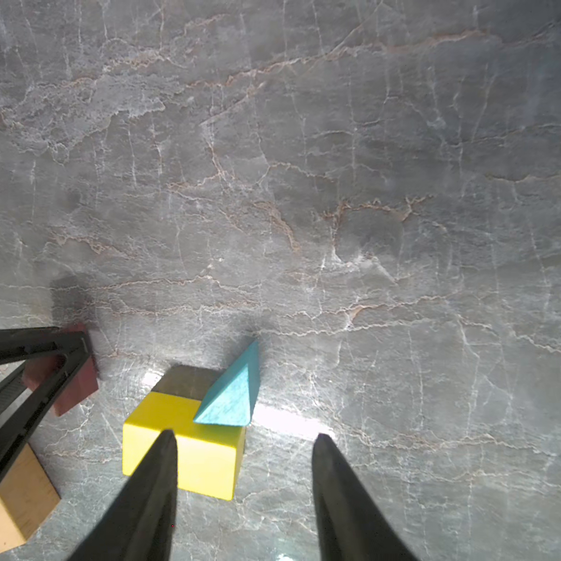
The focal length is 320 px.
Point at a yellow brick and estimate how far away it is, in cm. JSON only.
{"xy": [211, 445], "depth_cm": 15.3}
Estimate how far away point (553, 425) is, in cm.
15.1
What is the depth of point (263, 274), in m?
0.165
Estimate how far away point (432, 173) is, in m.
0.143
